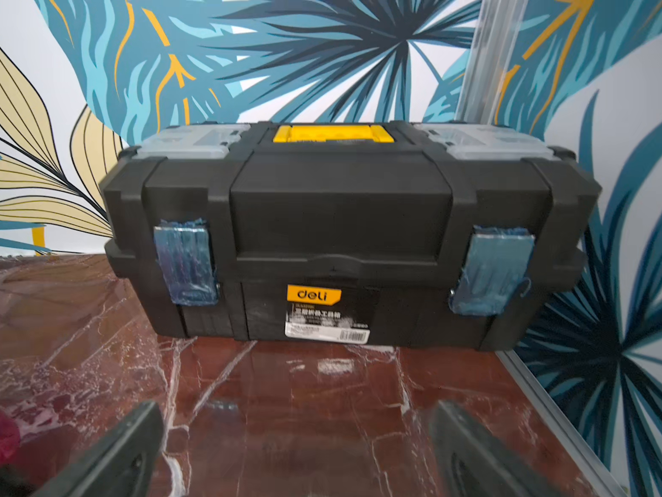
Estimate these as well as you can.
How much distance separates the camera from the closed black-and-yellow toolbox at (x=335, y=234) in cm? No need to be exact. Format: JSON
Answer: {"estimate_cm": 23}
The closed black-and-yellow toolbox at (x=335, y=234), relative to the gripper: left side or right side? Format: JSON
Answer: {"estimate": "right"}
